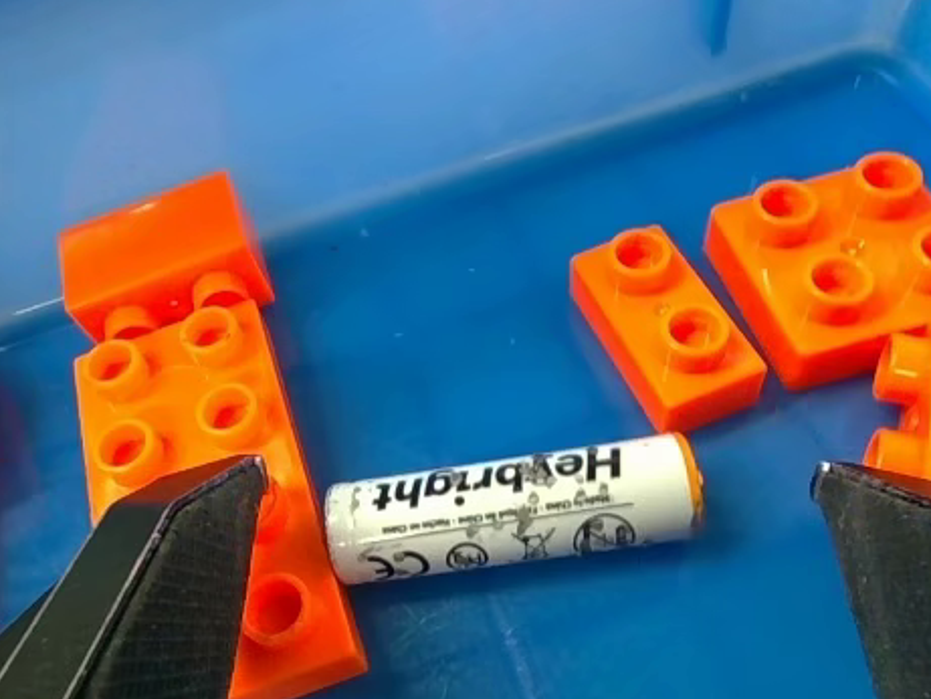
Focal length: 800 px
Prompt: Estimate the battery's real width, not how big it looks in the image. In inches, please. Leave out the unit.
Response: 0.6

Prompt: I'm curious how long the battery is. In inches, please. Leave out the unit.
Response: 2.1

